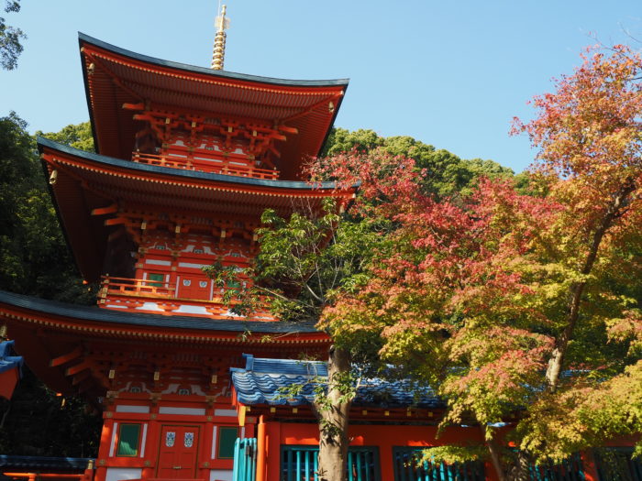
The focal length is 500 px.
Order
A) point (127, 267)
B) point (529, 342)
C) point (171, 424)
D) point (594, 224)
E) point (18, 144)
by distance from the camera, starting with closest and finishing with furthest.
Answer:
point (594, 224) → point (529, 342) → point (171, 424) → point (127, 267) → point (18, 144)

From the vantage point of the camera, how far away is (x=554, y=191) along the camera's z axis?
24.4ft

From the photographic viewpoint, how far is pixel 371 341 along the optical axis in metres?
8.58

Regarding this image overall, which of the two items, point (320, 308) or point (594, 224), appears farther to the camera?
point (320, 308)

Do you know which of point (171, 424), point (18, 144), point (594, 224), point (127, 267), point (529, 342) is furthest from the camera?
point (18, 144)

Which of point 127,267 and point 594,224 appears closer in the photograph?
point 594,224

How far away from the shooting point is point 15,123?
28062 millimetres

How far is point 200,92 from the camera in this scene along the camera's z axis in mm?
16312

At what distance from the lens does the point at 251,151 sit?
56.0 ft

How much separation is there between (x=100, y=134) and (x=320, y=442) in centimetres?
1538

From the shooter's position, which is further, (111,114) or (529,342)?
(111,114)

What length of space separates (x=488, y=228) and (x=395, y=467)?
4398 mm

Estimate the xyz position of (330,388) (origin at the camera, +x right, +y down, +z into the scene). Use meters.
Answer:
(0.16, 2.45, 8.30)

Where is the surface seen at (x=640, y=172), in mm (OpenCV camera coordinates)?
(4198, -891, 6613)

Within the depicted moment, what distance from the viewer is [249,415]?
7859 millimetres

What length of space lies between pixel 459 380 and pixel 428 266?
189 cm

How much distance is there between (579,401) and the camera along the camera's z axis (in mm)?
6680

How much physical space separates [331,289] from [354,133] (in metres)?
33.8

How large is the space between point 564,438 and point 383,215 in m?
4.98

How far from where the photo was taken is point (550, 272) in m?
7.01

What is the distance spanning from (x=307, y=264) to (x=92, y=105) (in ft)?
39.0

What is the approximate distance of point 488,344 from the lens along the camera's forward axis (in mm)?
6945

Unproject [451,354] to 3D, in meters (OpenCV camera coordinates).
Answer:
(1.91, 1.67, 7.38)
